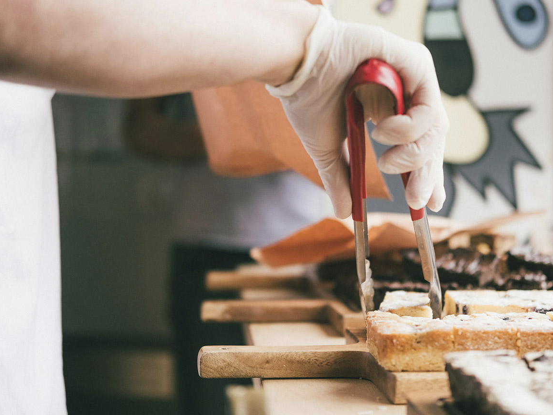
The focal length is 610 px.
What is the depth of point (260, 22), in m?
0.43
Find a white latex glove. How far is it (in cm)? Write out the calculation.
Position in the image: (397, 131)
Edge pixels: (310, 34), (441, 205)
Apparent size = sqrt((441 - 310)**2 + (205 - 34)**2) = 215 px
Physical size ~ 17.1 cm
Distance = focal length * physical size / apparent size = 610 * 17.1 / 215 = 48.5 cm
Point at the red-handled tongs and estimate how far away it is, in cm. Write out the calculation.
Position in the image: (359, 183)
Edge pixels: (362, 63), (435, 316)
Apparent size = sqrt((435 - 362)**2 + (316 - 63)**2) = 263 px
Physical size ~ 21.8 cm
Distance = focal length * physical size / apparent size = 610 * 21.8 / 263 = 50.6 cm
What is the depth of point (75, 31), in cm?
36.4
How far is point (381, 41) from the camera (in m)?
0.47
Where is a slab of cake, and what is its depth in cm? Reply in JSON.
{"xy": [474, 273], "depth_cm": 64.7}
